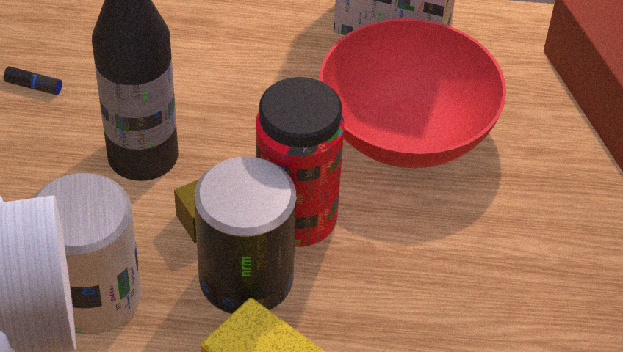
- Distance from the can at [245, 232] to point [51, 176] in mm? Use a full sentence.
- The straight-line distance between point [51, 176] and the can at [245, 232] is 241 mm.
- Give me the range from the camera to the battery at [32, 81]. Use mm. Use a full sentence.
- The depth at the battery at [32, 81] is 1151 mm.
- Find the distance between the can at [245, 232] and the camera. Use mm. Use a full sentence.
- The can at [245, 232] lies at roughly 932 mm from the camera.
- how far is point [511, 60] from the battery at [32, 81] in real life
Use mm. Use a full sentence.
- The 3D distance between the battery at [32, 81] and point [511, 60] comes to 430 mm.
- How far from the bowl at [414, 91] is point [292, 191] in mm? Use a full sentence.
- Going straight from point [292, 191] to the bowl at [414, 91] covers 251 mm.
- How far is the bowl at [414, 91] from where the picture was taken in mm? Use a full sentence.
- The estimated depth of the bowl at [414, 91] from the camera is 1167 mm.
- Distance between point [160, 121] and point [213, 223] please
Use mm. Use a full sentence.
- A straight line from point [160, 121] to point [213, 223] would be 149 mm long.
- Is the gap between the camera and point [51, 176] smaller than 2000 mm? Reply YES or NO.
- YES
